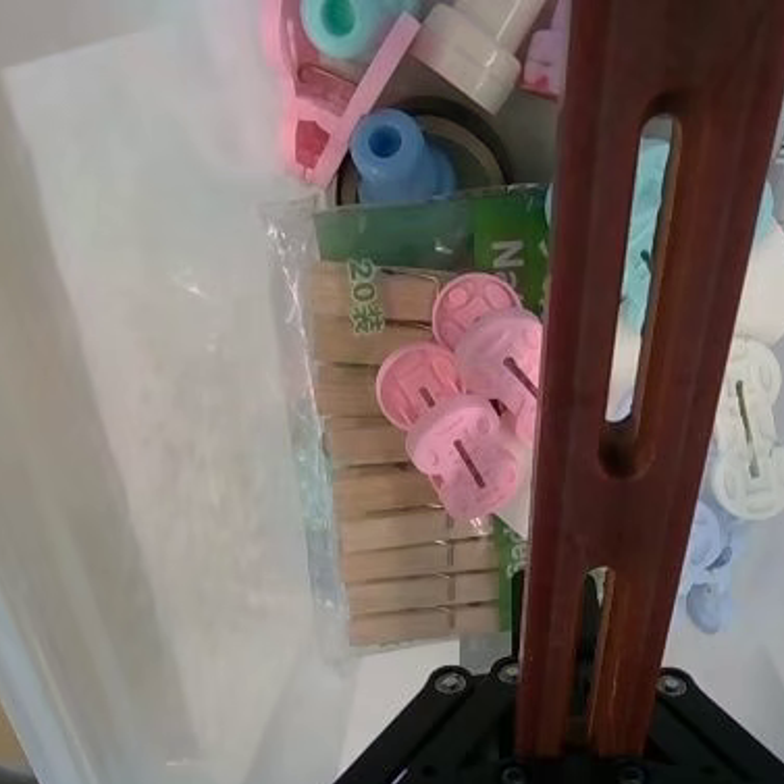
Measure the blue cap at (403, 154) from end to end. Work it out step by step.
Physical size ~ 2.1 cm
Edge pixels: (357, 164), (436, 148)
Size in pixels = sqrt((436 - 357)**2 + (164 - 148)**2) = 81 px
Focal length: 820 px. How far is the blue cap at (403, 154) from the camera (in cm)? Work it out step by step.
Distance = focal length * physical size / size in pixels = 820 * 2.1 / 81 = 21.3 cm
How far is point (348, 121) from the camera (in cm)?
20.7
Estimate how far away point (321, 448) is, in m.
0.256
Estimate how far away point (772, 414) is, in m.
0.272
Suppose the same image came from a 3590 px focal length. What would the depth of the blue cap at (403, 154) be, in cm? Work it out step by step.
Distance = focal length * physical size / size in pixels = 3590 * 2.1 / 81 = 93.1 cm
